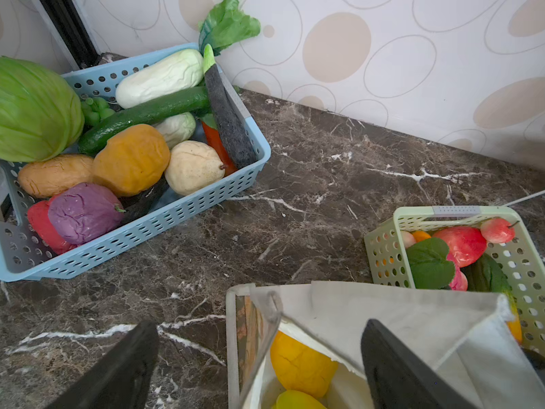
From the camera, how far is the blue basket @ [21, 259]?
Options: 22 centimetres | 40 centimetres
22 centimetres
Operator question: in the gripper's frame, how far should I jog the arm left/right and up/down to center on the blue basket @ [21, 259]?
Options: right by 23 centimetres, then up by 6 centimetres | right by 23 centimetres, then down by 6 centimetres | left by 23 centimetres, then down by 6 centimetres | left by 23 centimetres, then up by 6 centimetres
left by 23 centimetres, then down by 6 centimetres
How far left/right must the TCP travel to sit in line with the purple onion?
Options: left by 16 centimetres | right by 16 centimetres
left by 16 centimetres
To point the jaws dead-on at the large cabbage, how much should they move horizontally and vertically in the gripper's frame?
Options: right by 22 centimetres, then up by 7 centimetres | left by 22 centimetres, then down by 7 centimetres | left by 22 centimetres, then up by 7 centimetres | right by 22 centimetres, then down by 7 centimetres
left by 22 centimetres, then up by 7 centimetres
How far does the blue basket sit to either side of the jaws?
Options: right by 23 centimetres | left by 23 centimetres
left by 23 centimetres
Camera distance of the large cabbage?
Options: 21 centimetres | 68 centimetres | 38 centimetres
21 centimetres
